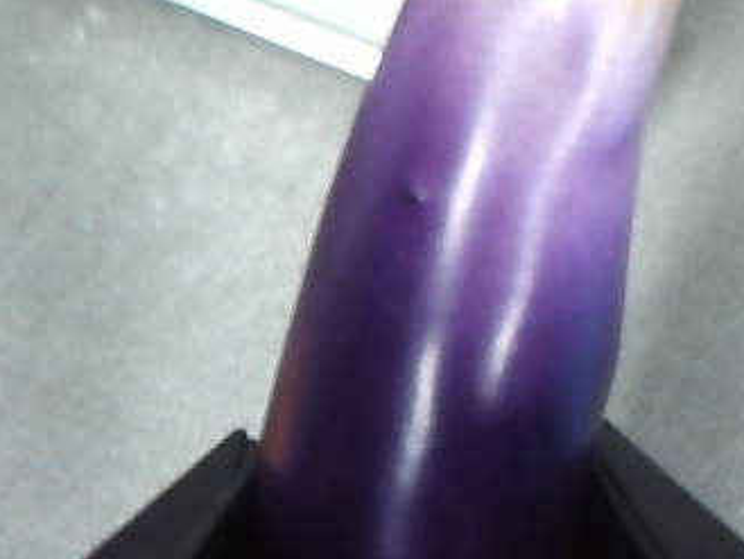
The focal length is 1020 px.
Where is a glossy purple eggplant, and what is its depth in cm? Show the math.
Position in the image: (462, 354)
Edges: (333, 187), (629, 236)
Apparent span = sqrt((629 - 333)^2 + (236 - 187)^2) = 300 px
Physical span: about 2.8 cm
Distance from the camera = focal length * physical span / apparent span = 1020 * 2.8 / 300 = 9.5 cm
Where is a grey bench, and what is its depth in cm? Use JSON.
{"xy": [5, 125], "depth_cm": 40.3}
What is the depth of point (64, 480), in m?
0.35
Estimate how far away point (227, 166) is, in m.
0.40
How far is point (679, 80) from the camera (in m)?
0.43
